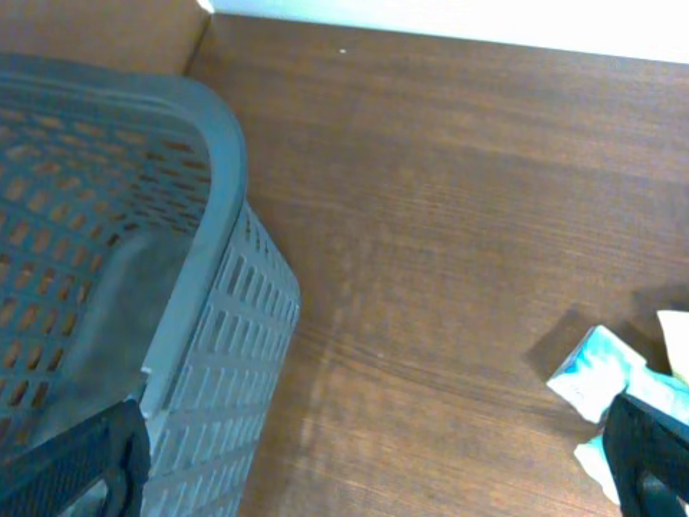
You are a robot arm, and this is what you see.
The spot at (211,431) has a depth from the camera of 33 cm.
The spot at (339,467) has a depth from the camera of 46 cm.
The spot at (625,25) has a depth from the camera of 49 cm.
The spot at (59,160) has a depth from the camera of 41 cm.
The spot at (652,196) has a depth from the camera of 46 cm.
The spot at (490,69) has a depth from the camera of 55 cm.
